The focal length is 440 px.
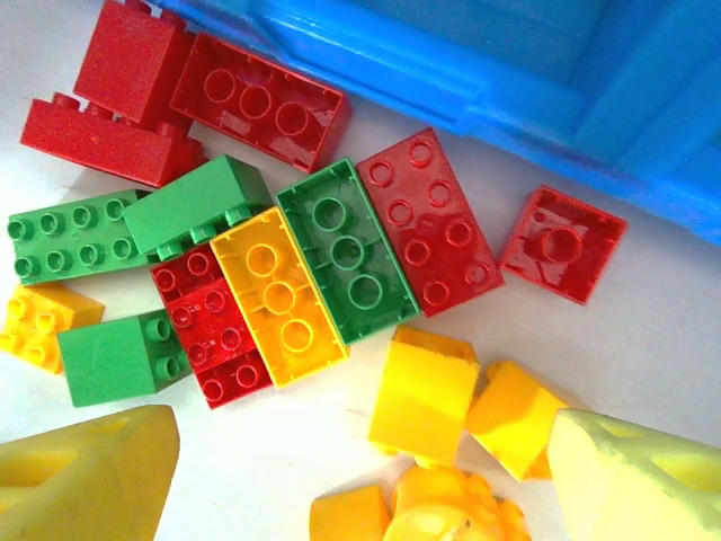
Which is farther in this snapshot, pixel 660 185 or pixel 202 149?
pixel 202 149

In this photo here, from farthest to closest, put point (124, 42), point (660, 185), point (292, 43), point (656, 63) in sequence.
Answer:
point (124, 42)
point (292, 43)
point (660, 185)
point (656, 63)

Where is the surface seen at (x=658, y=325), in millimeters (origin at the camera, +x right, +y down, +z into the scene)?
(115, 21, 168)

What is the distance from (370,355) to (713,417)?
0.134 meters

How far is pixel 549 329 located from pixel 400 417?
7.0cm

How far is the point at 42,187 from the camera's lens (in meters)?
0.210

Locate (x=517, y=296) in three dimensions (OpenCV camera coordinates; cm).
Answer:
(6.4, 1.1, 17.6)

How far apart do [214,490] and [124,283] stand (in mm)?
105

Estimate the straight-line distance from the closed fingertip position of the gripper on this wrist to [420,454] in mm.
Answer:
72

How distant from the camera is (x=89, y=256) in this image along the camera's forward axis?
0.186 m

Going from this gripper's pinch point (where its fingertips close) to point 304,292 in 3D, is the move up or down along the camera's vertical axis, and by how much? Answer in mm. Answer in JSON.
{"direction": "up", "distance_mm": 25}

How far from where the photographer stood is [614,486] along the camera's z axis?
0.072 m

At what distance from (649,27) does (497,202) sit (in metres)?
0.086

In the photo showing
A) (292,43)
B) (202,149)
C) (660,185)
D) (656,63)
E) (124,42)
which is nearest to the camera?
(656,63)

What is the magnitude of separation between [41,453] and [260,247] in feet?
0.354

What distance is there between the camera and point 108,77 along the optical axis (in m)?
0.166

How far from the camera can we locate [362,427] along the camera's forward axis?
190mm

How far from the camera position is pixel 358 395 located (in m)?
0.190

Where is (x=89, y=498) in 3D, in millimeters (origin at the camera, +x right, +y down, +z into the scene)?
(-40, 34, 66)

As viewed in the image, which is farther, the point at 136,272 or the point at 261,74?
the point at 136,272

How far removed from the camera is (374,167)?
0.163 metres

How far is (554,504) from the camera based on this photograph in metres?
0.179

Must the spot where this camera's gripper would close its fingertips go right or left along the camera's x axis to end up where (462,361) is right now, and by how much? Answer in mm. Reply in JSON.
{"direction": "right", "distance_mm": 34}

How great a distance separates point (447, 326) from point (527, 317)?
0.032m

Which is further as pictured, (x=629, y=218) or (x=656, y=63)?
(x=629, y=218)

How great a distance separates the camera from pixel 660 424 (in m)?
0.170

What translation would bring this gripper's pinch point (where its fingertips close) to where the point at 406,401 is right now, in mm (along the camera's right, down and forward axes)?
(15, 12, 61)
